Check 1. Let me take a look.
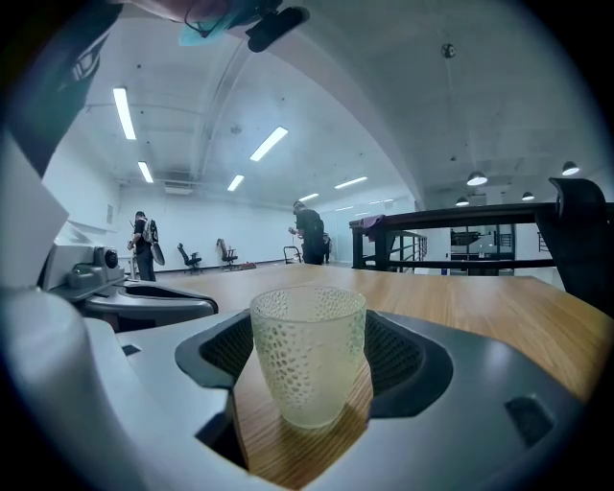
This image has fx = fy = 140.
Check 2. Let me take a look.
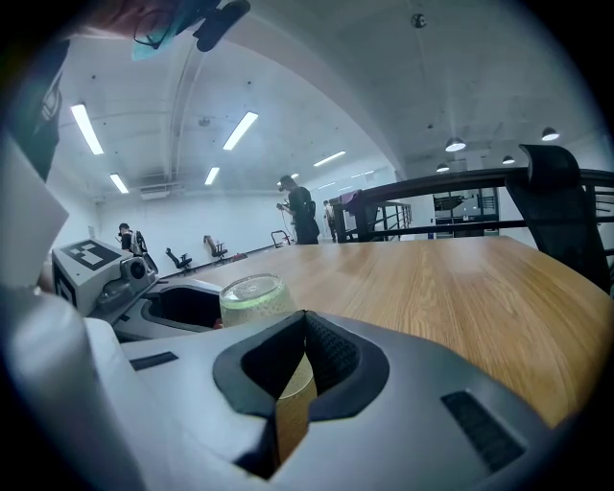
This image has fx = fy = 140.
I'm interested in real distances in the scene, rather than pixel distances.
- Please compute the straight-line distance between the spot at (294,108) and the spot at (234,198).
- 4.12 metres.
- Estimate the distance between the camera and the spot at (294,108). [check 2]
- 2.59 metres.
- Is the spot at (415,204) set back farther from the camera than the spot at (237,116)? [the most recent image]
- Yes.
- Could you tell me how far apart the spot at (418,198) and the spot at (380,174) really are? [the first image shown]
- 1.56 metres.
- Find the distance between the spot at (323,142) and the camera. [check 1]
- 3.39 metres.
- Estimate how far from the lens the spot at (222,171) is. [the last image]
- 4.46 metres.
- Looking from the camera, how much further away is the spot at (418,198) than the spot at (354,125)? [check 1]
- 0.81 metres.
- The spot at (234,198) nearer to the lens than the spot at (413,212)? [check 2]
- No.
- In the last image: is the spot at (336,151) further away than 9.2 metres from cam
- No.
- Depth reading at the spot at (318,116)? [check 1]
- 2.54 metres.
